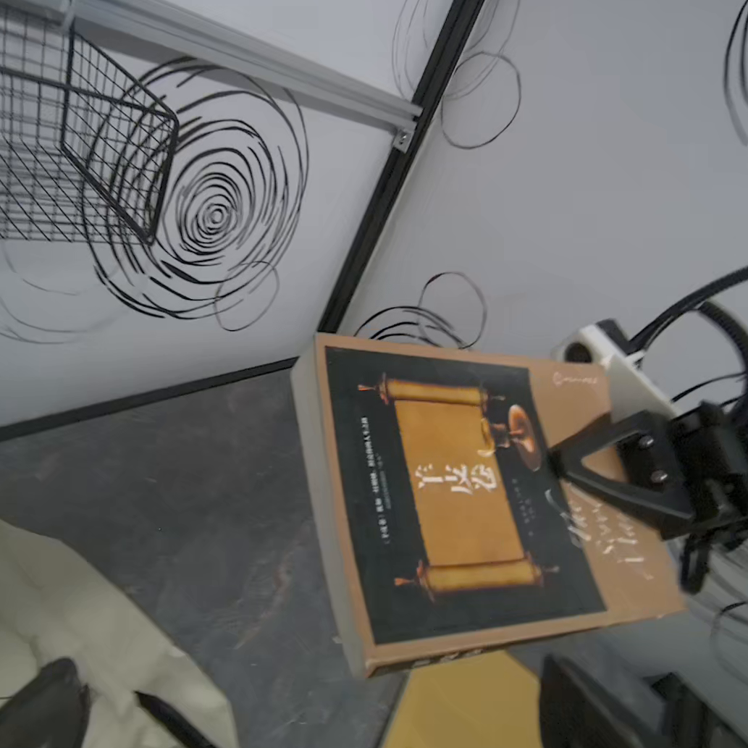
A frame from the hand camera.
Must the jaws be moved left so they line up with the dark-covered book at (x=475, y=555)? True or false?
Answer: false
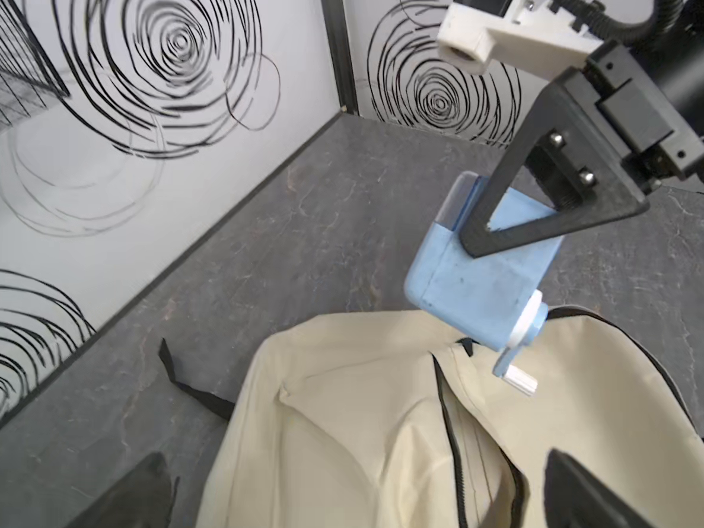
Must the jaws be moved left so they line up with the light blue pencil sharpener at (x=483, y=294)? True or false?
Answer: false
